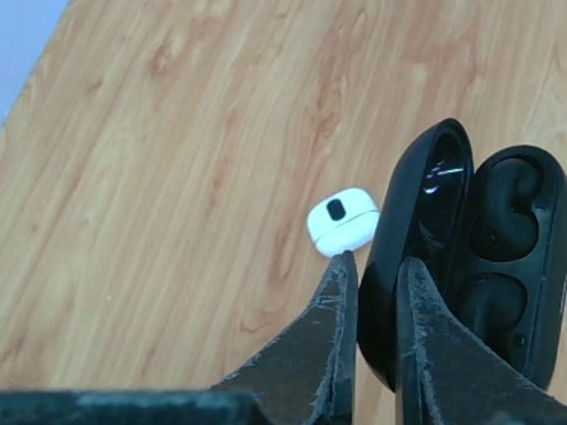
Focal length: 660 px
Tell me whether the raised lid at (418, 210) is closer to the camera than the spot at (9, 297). Yes
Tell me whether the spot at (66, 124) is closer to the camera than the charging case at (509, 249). No
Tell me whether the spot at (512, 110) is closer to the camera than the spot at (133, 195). Yes
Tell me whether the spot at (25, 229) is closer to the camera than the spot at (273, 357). No
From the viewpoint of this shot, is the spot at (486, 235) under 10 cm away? No
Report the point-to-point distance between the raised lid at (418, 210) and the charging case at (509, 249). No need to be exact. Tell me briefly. Straight line: 2 cm.
